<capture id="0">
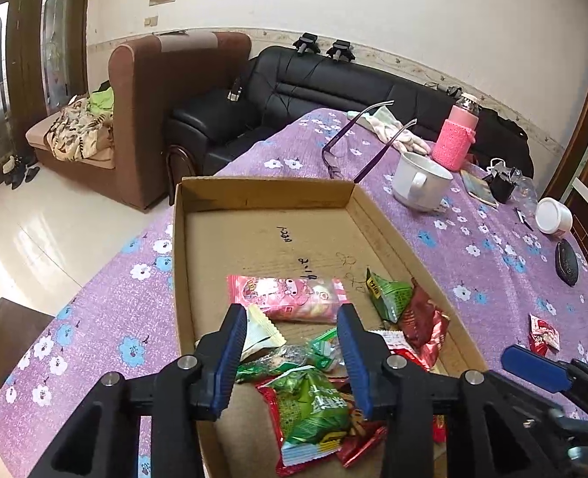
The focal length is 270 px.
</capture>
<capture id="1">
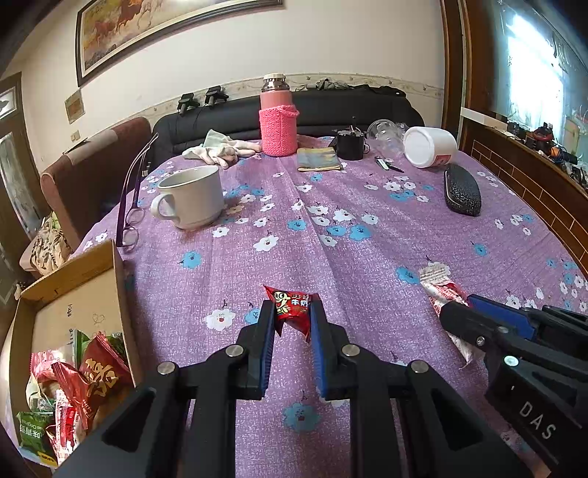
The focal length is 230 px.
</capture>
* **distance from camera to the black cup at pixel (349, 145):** 0.414 meters
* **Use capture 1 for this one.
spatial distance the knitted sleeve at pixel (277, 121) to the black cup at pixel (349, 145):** 0.154 meters
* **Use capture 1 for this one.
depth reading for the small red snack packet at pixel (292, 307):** 0.114 meters
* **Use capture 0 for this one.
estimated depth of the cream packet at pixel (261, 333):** 0.165 meters
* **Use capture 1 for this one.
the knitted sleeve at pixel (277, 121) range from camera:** 0.412 meters
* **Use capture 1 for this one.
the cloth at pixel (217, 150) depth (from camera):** 0.436 meters
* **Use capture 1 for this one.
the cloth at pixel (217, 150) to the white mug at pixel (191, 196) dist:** 0.247 meters
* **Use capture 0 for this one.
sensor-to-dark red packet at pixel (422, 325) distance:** 0.165 meters
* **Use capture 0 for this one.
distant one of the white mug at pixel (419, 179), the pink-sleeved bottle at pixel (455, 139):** The pink-sleeved bottle
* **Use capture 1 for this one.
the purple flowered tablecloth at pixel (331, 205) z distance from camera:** 0.289 meters
